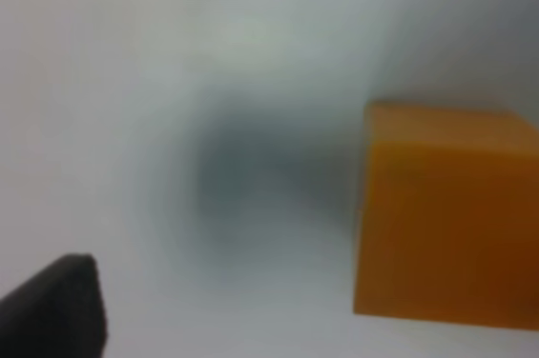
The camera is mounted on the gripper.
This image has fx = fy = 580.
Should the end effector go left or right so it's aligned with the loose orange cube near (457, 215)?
Right.
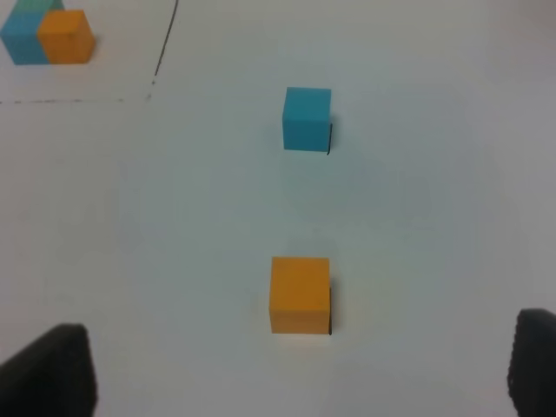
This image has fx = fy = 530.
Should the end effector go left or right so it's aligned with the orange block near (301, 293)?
Right.
